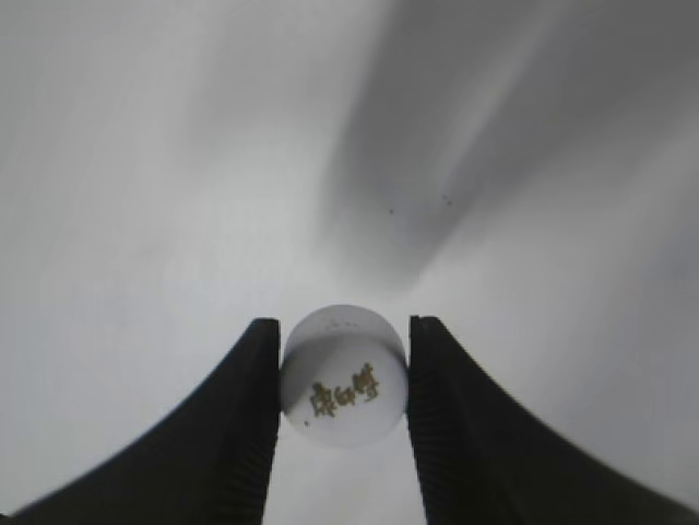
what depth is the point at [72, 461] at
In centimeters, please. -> ~22.6 cm.
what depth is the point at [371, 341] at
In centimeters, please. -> ~11.3 cm.
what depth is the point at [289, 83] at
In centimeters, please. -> ~13.7 cm.
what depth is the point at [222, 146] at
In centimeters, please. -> ~14.7 cm.
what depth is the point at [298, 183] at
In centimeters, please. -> ~15.3 cm.
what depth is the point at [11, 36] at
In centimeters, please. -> ~13.1 cm.
